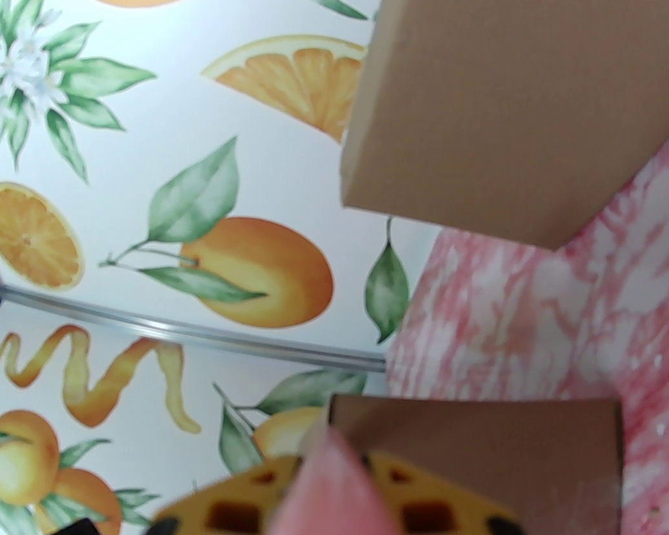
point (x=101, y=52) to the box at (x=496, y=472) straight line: 62 centimetres
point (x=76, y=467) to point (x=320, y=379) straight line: 54 centimetres
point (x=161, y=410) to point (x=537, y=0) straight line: 84 centimetres
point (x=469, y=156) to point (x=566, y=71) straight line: 7 centimetres
